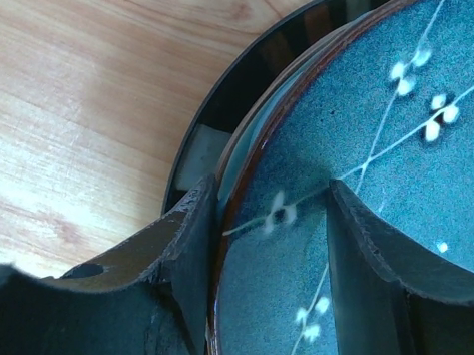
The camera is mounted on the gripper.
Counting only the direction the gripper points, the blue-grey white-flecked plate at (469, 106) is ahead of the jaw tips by 3.2 cm.
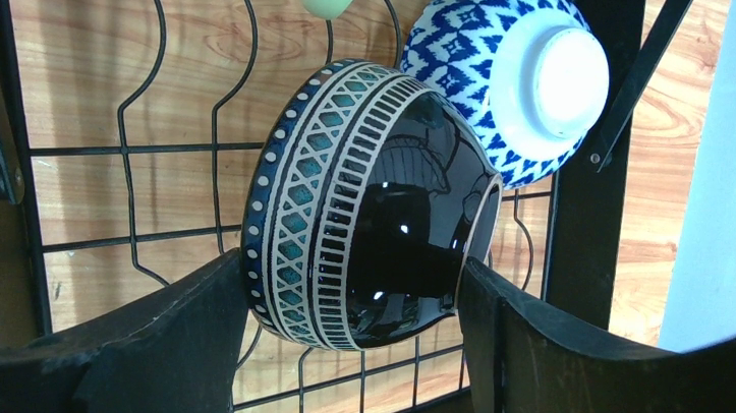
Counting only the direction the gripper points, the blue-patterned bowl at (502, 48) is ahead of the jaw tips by 9.7 cm.
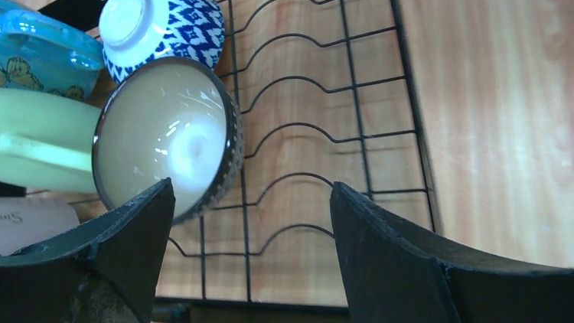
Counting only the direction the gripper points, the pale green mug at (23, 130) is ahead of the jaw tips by 7.2 cm.
